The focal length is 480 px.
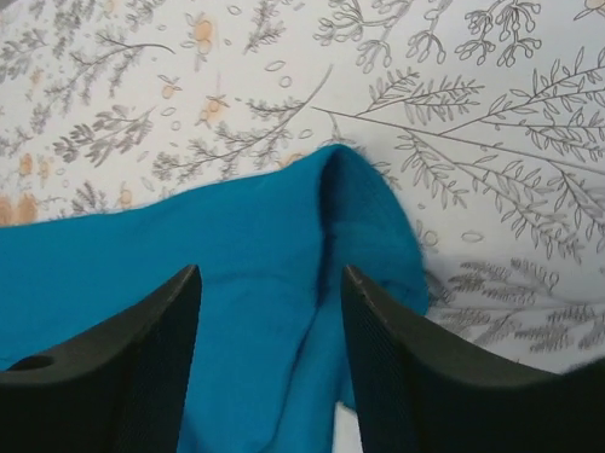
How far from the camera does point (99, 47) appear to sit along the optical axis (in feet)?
1.041

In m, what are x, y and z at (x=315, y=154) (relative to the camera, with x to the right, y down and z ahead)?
(0.006, -0.033, 0.217)

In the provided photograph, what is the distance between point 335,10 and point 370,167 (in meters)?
0.080

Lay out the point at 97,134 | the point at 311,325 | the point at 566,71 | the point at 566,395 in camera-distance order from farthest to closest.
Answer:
the point at 97,134 > the point at 311,325 > the point at 566,71 > the point at 566,395

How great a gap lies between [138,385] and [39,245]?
31.7 centimetres

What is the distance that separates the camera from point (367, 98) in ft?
0.716

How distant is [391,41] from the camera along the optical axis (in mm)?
212

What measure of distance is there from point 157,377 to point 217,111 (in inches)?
7.63

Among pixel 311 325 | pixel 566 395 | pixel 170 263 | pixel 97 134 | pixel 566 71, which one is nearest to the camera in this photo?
pixel 566 395

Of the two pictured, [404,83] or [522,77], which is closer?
[522,77]

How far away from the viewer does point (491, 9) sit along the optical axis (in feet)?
0.627

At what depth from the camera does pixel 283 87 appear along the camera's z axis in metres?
0.241

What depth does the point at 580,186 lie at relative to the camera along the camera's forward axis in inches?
6.97

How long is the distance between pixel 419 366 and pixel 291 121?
0.598ft

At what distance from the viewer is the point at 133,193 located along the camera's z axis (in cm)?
29.9

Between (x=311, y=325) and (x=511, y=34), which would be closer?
(x=511, y=34)

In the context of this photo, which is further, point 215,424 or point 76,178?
point 76,178

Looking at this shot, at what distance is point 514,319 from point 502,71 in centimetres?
9.7

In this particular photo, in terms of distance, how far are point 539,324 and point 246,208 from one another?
0.462ft

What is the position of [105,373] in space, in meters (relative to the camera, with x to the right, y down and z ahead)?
(-0.029, 0.022, 0.069)

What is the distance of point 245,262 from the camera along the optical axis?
247 mm

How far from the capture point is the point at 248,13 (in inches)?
9.93

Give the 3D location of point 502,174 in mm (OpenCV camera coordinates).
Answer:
(78, -21, 190)
